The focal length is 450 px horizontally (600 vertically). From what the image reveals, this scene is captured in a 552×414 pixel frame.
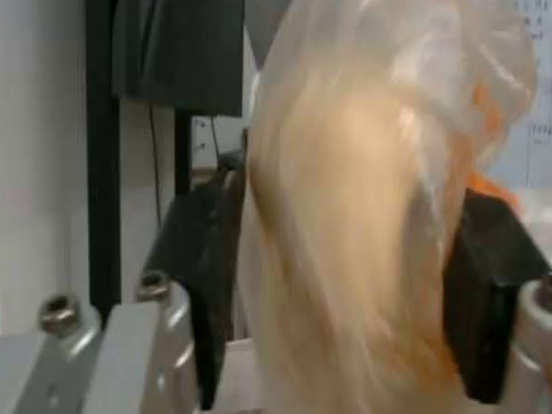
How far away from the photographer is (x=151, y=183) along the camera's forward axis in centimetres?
110.4

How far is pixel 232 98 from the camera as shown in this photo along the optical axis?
125.0 centimetres

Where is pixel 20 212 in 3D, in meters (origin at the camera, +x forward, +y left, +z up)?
(0.677, 0.380, -0.005)

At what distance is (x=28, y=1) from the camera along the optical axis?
66.5cm

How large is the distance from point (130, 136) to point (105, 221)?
10.50 inches

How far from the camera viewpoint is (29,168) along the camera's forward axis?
0.691 meters

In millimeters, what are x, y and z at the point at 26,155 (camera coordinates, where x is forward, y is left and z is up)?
(679, 374, 59)

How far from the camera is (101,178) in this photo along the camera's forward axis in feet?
2.399

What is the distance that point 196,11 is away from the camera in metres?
0.901

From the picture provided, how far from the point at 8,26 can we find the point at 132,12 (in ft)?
0.546

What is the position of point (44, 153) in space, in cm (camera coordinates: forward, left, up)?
(72.0, 36.8, 6.5)

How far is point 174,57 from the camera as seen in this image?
79.1cm

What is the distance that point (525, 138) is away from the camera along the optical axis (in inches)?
107.45

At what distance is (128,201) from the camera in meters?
0.986

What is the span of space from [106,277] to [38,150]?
0.608 feet

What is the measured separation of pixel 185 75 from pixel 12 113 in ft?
1.000
